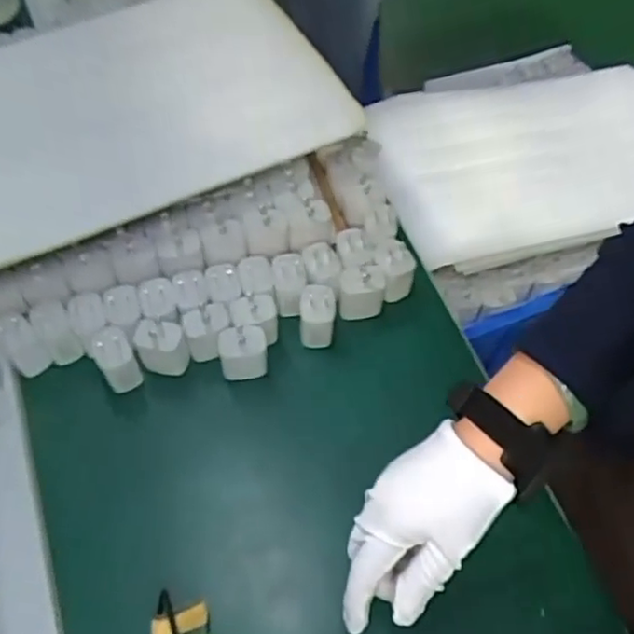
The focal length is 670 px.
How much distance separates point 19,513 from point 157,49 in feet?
1.47

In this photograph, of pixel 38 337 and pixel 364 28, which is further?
pixel 364 28

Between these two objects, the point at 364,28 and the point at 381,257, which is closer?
the point at 381,257

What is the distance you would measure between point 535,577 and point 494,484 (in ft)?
0.52

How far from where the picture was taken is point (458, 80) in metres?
0.96

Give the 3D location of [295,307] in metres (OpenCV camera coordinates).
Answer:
(-0.021, -0.009, 0.634)

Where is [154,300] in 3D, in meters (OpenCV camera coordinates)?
(-0.142, -0.014, 0.587)

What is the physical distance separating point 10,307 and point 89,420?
12.2 cm

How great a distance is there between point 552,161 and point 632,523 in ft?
1.83

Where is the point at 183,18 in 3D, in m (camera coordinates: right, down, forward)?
(-0.129, -0.289, 0.648)

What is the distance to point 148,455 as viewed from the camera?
583mm

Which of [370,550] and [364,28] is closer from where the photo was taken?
[370,550]

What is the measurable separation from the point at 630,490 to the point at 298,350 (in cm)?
30.5

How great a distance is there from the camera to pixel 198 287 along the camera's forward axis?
58.9cm

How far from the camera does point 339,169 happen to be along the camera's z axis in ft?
2.18

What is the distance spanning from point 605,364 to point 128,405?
39.2 cm

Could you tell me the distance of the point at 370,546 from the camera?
41.8cm

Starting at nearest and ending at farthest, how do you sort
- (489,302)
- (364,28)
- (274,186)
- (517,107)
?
1. (274,186)
2. (489,302)
3. (517,107)
4. (364,28)

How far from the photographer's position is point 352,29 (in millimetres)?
1020

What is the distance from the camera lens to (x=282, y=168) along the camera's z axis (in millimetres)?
640

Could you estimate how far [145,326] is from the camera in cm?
58.2

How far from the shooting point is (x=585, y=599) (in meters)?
0.52

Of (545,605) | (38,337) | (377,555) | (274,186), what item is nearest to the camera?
(377,555)
